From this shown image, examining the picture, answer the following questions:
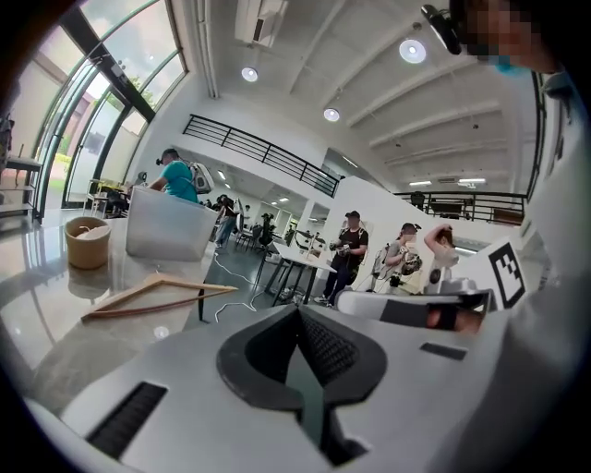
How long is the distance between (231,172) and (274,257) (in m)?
4.807

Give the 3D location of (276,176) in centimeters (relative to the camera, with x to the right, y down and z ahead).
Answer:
(-62.9, -212.3, 480.1)

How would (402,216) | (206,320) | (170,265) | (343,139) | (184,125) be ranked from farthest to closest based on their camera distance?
1. (343,139)
2. (184,125)
3. (402,216)
4. (206,320)
5. (170,265)

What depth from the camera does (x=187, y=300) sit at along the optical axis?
0.316 metres

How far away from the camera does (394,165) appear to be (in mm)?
6197

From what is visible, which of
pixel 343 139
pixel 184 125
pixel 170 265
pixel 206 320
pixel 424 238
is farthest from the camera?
pixel 343 139

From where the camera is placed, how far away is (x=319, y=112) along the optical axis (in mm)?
4833

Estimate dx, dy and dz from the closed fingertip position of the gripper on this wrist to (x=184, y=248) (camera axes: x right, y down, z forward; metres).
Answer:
(-0.473, 0.000, 0.392)

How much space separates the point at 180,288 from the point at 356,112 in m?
7.341

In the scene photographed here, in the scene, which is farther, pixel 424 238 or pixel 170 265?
pixel 424 238

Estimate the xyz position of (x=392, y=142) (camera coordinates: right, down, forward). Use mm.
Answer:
(4595, -4317, 4955)

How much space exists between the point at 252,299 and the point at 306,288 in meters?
1.462

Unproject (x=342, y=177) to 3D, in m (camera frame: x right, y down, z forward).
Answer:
(2.263, -2.715, 6.085)

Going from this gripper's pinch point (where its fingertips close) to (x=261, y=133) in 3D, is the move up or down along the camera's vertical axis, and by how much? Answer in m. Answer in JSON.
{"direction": "up", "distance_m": 3.859}

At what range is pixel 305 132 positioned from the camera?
16.129 feet

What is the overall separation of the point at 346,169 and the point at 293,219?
462.9cm

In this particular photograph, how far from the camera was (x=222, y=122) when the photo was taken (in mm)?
3911

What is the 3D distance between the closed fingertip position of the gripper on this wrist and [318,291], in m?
3.123

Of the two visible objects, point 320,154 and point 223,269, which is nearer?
point 223,269

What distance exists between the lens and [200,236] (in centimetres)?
54.3

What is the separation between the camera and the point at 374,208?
357.5cm

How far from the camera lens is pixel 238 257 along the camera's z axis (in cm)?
319.6

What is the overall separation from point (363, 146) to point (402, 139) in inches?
73.60

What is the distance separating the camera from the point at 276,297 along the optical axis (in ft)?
5.248

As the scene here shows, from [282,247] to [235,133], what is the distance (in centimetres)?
483.4

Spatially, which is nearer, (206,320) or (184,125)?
(206,320)

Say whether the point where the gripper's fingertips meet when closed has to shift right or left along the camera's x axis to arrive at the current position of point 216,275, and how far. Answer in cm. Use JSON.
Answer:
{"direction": "left", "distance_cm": 119.6}
